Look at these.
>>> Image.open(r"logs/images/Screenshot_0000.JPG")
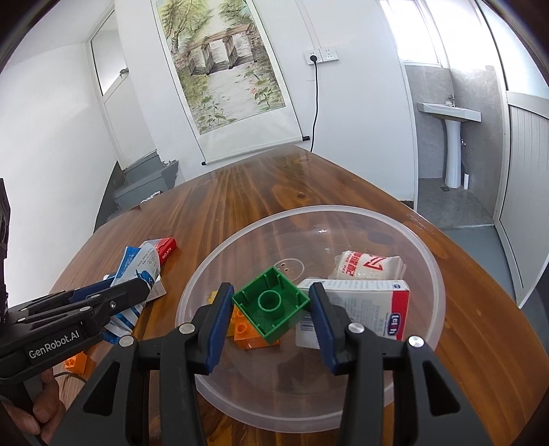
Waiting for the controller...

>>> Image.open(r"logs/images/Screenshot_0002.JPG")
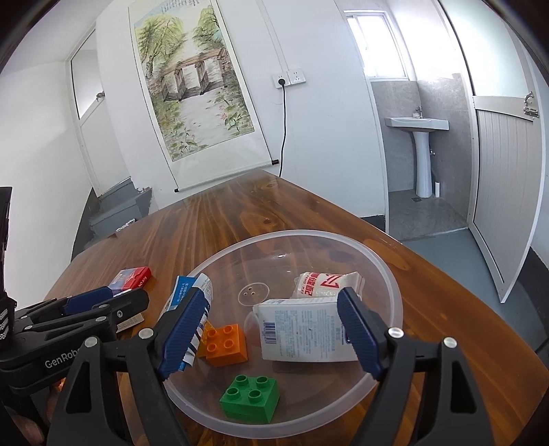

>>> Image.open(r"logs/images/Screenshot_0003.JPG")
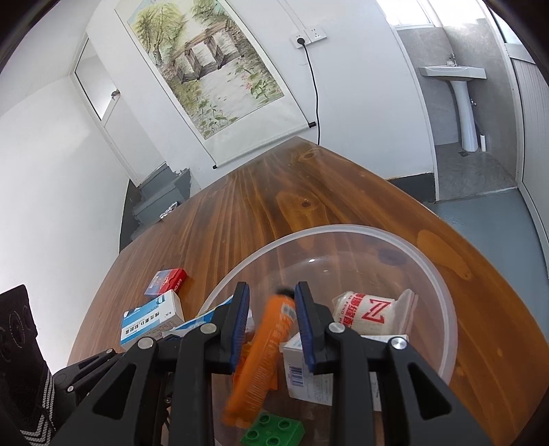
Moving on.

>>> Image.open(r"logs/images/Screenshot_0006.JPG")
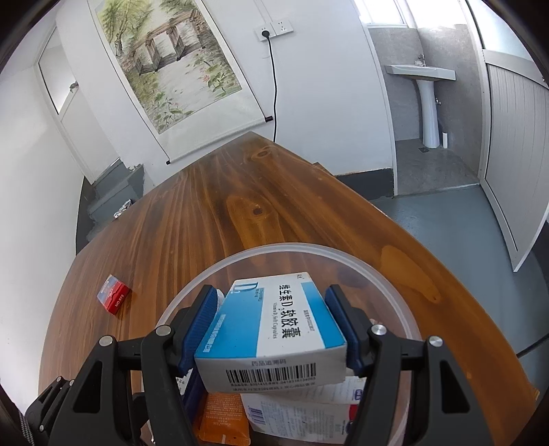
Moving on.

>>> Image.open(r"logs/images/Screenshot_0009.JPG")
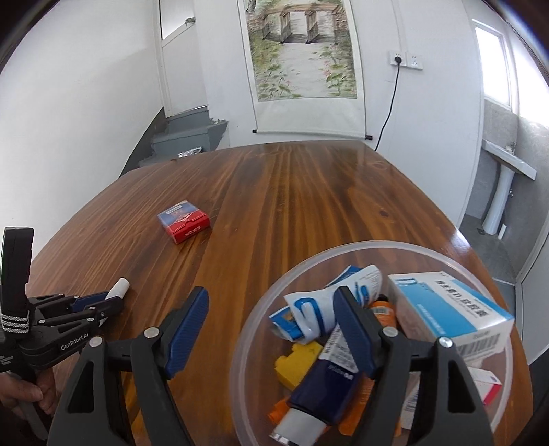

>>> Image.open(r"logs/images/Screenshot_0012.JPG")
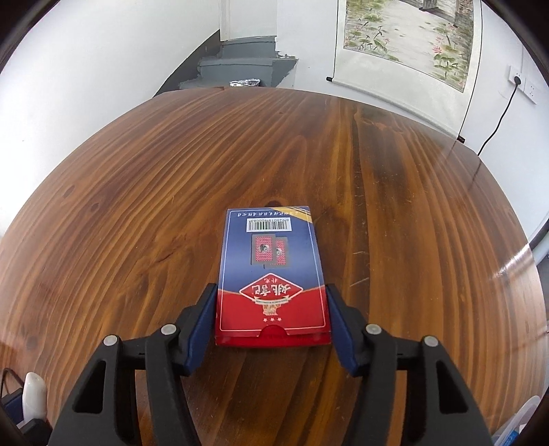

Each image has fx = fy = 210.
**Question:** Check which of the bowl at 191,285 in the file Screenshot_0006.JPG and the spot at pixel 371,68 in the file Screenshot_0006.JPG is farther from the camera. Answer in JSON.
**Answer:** {"estimate": "spot at pixel 371,68 in the file Screenshot_0006.JPG"}

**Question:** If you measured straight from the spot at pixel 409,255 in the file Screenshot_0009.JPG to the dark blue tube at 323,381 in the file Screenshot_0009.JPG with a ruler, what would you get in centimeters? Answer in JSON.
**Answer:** {"estimate_cm": 14.7}

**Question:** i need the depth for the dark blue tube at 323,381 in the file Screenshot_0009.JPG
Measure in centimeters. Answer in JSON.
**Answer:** {"estimate_cm": 8.0}

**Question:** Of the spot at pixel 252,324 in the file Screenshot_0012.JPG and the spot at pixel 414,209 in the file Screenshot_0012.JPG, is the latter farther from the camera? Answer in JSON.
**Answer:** {"estimate": true}

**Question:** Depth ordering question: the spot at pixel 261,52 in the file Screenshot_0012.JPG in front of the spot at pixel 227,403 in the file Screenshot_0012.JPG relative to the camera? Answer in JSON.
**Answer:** {"estimate": false}

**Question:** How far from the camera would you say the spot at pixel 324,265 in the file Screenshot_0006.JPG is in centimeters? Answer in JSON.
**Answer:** {"estimate_cm": 16.9}

